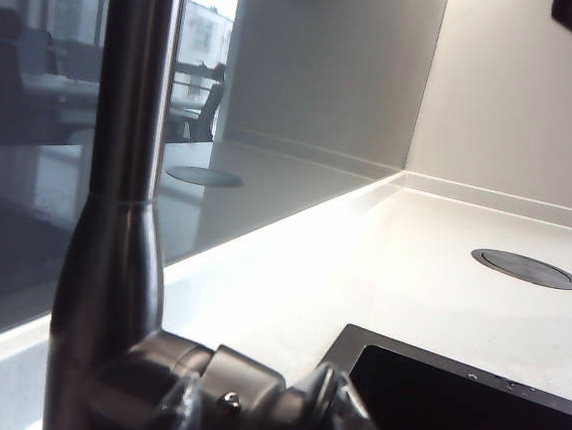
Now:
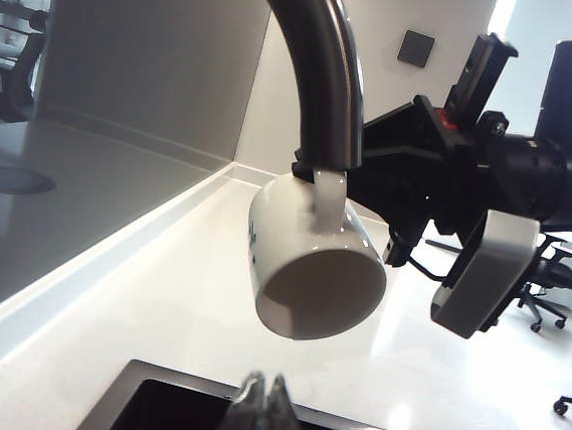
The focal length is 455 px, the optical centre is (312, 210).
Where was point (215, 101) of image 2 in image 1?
[395, 95]
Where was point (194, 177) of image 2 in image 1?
[374, 176]
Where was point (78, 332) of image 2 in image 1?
[288, 295]
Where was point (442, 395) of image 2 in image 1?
out of view
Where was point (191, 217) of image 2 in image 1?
[371, 217]
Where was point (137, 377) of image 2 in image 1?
[359, 341]
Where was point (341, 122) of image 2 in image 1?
out of view
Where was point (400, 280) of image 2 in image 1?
out of view
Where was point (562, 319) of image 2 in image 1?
out of view
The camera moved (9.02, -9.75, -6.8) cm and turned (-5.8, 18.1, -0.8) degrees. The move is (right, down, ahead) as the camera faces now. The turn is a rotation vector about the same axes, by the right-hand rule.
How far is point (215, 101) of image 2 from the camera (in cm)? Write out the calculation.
Same point in image 1: (395, 95)
Lens distortion: small
Corrected for the turn = (395, 95) rotated by (5.8, -18.1, 0.8) degrees = (252, 46)
Parallax in y = 46 - 101 = -55 px
Pixels from centre = 46 - 210 = -164 px
Depth = (focal length × move down - pixels from centre × move ahead) / parallax = (455 × (-9.75) - (-164) × (-6.8)) / (-55) = (-4436.25 - 1115.2) / (-55) = -5551.45 / (-55) = 100.9 cm
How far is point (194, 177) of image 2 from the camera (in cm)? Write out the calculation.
Same point in image 1: (374, 176)
Lens distortion: small
Corrected for the turn = (374, 176) rotated by (5.8, -18.1, 0.8) degrees = (230, 128)
Parallax in y = 128 - 177 = -49 px
Pixels from centre = 128 - 210 = -82 px
Depth = (focal length × move down - pixels from centre × move ahead) / parallax = (455 × (-9.75) - (-82) × (-6.8)) / (-49) = (-4436.25 - 557.6) / (-49) = -4993.85 / (-49) = 101.9 cm
